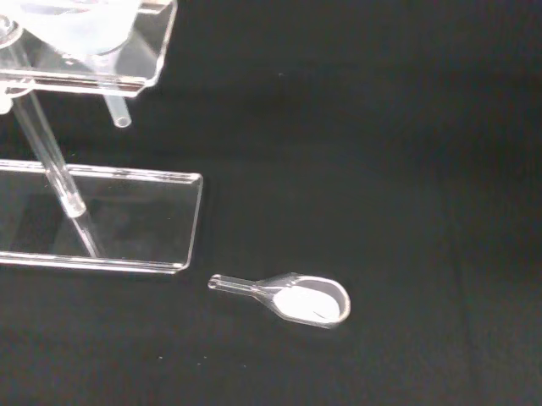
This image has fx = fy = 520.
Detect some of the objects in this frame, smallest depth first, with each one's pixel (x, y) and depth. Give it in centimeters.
- white plastic funnel: [73, 27]; 25.0 cm
- clear glass weighing scoop: [320, 302]; 39.3 cm
- white powder: [298, 302]; 39.3 cm
- clear acrylic stand: [56, 213]; 43.3 cm

